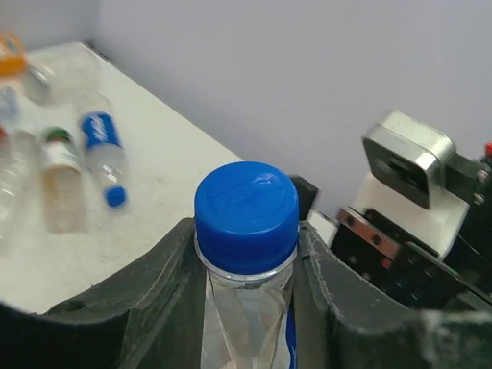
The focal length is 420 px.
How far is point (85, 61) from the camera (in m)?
0.80
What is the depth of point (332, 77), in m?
0.74
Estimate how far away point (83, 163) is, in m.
0.65
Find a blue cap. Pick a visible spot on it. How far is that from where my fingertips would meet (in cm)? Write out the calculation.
Where the fingertips would meet: at (249, 229), depth ≈ 14.9 cm
Blue cap: at (247, 208), depth ≈ 11.4 cm
Ahead = object depth − fingertip depth = 11.4 − 14.9 = -3.5 cm
Right of the fingertips ≈ 0.1 cm
Down from the fingertips ≈ -1.0 cm
Total distance = √(ahead² + right² + down²) = √((-3.5)² + 0.1² + (-1.0)²) = 3.6 cm
